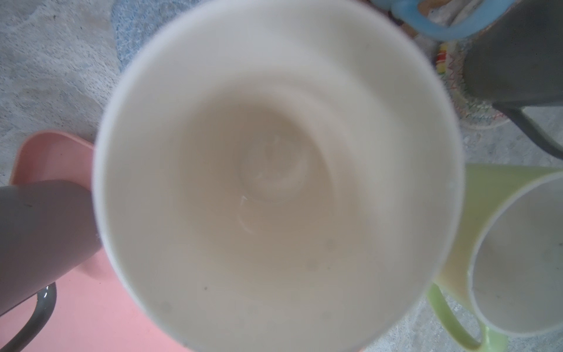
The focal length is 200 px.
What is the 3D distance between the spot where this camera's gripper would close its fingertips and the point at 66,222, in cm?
17.3

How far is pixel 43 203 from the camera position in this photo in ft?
0.49

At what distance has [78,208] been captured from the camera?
0.559 ft

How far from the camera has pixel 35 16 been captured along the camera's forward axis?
162 millimetres

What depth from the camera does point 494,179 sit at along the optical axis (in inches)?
4.02

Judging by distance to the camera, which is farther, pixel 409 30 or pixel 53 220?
pixel 409 30

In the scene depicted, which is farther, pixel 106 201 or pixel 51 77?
pixel 51 77

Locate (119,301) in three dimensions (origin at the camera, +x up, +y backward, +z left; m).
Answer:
(-0.113, -0.214, 0.165)

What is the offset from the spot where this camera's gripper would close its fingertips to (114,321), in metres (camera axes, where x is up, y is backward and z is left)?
(-0.086, -0.125, 0.173)

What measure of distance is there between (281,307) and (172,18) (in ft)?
0.69

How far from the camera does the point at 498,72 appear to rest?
147 mm

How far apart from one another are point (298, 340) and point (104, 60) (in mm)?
238

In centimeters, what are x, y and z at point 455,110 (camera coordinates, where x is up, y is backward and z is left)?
(7.0, -18.5, -17.3)

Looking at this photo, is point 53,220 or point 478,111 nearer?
point 53,220

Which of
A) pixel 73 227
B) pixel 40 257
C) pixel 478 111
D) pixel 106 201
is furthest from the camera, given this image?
pixel 478 111

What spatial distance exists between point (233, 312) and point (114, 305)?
0.772ft

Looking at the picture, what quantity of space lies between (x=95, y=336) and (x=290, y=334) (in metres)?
0.28

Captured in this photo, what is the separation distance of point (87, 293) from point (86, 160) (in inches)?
5.29

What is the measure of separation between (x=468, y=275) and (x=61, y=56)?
318mm

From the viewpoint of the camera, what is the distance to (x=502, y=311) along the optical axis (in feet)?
0.36

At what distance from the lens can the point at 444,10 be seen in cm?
17.2

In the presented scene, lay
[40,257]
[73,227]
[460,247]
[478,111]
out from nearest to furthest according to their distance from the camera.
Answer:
1. [460,247]
2. [40,257]
3. [73,227]
4. [478,111]

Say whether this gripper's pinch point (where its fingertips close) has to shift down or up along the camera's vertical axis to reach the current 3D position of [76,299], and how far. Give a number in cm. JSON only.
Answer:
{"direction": "down", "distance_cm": 6.0}

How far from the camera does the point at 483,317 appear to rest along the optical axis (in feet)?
0.33

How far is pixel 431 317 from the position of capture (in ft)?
0.78

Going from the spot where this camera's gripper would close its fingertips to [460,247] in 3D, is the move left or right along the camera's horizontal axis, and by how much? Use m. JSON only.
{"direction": "right", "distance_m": 0.095}

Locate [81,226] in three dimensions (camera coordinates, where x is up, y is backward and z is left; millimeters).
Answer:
(-28, -166, 160)
